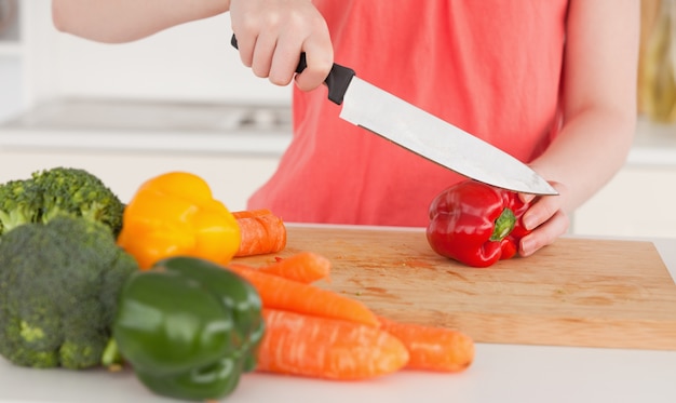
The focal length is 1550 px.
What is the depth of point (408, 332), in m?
1.123
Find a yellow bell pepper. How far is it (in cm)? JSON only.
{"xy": [178, 222], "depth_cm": 116.7}
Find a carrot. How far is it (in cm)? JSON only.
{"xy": [305, 297], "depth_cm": 112.1}
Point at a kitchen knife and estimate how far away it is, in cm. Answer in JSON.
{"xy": [426, 135], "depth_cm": 131.4}
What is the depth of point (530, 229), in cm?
137.0
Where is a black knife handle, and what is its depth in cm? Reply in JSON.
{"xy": [330, 81], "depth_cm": 129.0}
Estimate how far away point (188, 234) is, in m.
1.172
